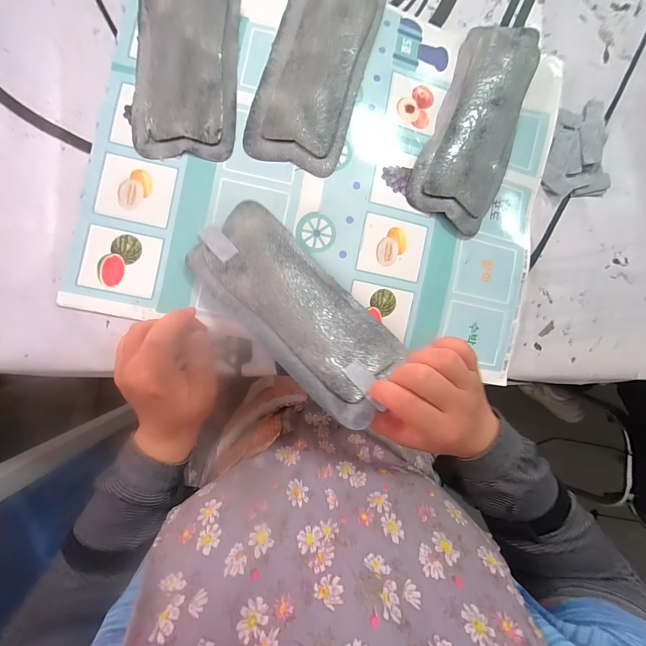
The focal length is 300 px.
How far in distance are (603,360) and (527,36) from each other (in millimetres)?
382

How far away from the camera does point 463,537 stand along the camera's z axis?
24.0 cm

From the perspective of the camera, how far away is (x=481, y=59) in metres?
0.323

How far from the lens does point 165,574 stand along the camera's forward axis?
8.20 inches

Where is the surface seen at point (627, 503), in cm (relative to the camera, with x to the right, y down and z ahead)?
(82.8, 49.3, 82.0)

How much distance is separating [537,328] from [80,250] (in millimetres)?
494

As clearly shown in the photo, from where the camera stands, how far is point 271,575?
206 mm

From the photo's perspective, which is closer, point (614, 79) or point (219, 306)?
point (219, 306)

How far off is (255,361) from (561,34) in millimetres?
536

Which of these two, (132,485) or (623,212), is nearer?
(132,485)

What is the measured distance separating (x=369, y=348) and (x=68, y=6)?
435mm

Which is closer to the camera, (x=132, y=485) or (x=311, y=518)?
(x=311, y=518)

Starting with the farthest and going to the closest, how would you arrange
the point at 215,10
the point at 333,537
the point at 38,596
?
the point at 215,10
the point at 38,596
the point at 333,537

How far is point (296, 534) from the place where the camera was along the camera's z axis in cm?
23.2

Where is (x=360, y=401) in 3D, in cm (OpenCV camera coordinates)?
(3.1, 6.5, 25.0)

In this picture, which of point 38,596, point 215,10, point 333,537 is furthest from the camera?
point 215,10

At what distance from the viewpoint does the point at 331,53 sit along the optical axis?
0.990 ft

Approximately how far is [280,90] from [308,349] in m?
0.259

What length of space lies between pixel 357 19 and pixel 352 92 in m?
0.077

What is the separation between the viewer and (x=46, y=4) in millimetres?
286

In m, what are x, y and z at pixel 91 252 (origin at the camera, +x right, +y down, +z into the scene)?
(-0.220, -0.067, 0.287)

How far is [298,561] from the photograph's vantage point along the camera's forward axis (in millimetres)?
214

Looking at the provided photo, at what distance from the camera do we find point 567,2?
1.214 ft
